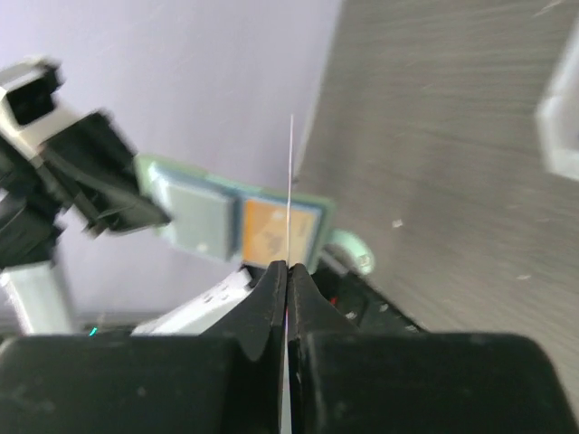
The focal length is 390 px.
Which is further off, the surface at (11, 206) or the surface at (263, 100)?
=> The surface at (263, 100)
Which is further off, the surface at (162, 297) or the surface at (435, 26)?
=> The surface at (162, 297)
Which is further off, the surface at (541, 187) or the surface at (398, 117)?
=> The surface at (398, 117)
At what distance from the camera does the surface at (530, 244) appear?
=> 0.374 m
